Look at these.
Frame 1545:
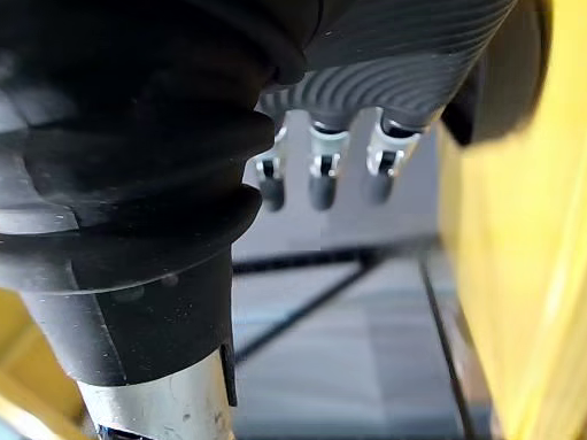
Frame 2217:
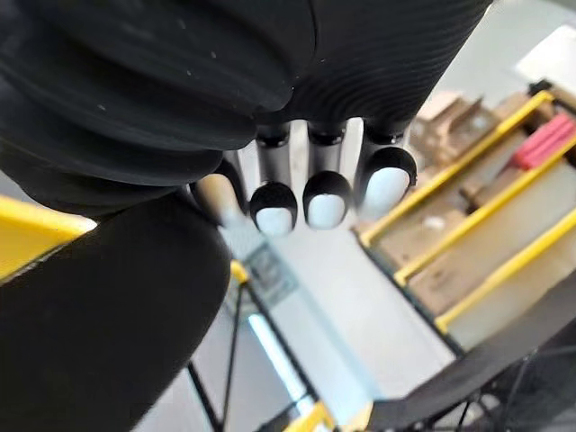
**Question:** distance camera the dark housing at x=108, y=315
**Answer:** Around 83 mm

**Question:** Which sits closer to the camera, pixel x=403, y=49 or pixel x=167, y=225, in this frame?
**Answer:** Pixel x=403, y=49

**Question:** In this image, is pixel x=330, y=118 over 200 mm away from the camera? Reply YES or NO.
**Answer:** NO

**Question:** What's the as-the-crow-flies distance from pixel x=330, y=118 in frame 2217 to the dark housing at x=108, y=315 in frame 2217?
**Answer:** Around 95 mm

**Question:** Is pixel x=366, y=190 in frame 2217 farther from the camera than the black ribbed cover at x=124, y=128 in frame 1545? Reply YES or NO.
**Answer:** YES

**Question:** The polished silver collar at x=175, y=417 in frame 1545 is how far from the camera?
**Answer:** Around 83 mm

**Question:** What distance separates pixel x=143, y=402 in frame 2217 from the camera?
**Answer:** Around 86 mm

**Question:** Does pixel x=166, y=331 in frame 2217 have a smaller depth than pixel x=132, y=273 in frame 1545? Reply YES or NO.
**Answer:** NO

